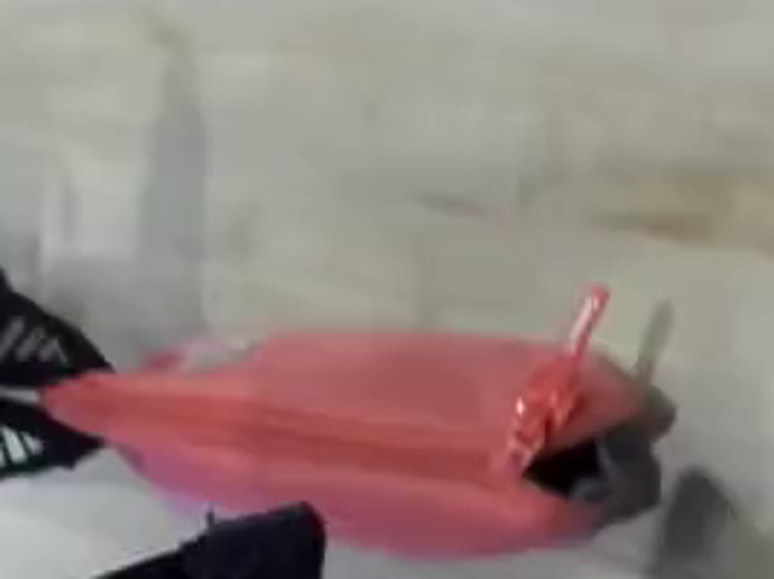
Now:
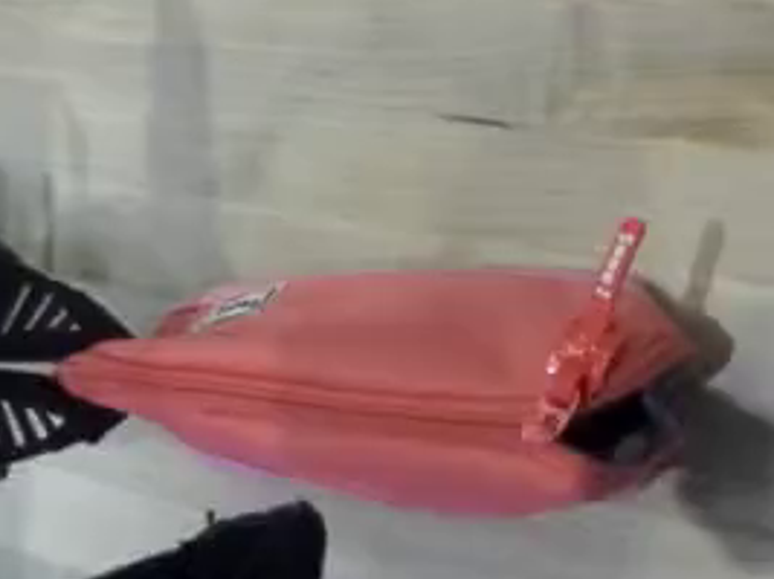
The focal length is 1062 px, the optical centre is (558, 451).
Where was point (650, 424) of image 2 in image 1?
[601, 474]
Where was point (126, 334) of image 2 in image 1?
[110, 369]
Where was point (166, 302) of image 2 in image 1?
[145, 350]
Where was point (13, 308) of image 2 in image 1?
[7, 335]
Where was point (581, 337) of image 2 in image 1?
[544, 386]
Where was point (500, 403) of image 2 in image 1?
[468, 439]
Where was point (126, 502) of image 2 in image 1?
[74, 541]
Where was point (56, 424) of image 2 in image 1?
[33, 447]
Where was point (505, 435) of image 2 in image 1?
[472, 469]
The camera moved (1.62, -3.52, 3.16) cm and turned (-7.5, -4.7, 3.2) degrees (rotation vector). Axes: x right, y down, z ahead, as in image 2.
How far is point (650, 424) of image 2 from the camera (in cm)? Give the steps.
In image 1: (601, 474)
Lens distortion: small
Corrected for the turn = (601, 474) rotated by (7.5, 4.7, -3.2) degrees = (687, 329)
Shift in y = 329 - 424 = -95 px
Pixels from centre = 329 - 451 = -122 px
Depth = (focal length * move down - pixels from centre * move ahead) / shift = (1062 * (-3.52) - (-122) * 3.16) / (-95) = (-3738.24 - (-385.52)) / (-95) = -3352.72 / (-95) = 35.3 cm
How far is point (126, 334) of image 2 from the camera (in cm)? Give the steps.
In image 1: (110, 369)
Lens distortion: small
Corrected for the turn = (110, 369) rotated by (7.5, 4.7, -3.2) degrees = (195, 254)
Shift in y = 254 - 334 = -80 px
Pixels from centre = 254 - 451 = -197 px
Depth = (focal length * move down - pixels from centre * move ahead) / shift = (1062 * (-3.52) - (-197) * 3.16) / (-80) = (-3738.24 - (-622.52)) / (-80) = -3115.72 / (-80) = 38.9 cm
